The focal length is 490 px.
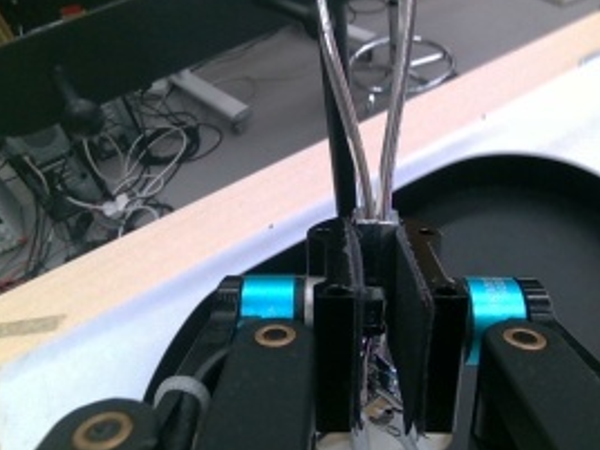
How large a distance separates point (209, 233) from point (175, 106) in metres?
1.540

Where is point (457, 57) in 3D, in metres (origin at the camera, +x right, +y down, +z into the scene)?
(0.585, -0.621, 1.784)

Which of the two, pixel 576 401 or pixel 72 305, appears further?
pixel 72 305

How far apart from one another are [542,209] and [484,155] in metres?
0.052

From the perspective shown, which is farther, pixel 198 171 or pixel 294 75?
pixel 294 75

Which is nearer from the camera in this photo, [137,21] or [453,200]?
[137,21]

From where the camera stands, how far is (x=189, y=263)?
0.353 m

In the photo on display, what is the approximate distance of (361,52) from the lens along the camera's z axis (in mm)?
1729

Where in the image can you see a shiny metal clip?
(390, 137)

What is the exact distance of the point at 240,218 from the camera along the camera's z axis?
1.237 feet

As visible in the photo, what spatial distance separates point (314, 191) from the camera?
0.383 meters

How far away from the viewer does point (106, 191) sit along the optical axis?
143.0cm

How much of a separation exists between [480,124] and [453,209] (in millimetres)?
105

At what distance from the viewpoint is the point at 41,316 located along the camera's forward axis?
34.2 cm

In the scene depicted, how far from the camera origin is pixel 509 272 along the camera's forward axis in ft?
0.925

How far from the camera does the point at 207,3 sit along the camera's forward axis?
0.152 metres

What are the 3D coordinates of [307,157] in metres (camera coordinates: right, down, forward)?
(0.007, -0.057, 0.418)

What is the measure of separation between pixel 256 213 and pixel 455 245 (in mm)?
152
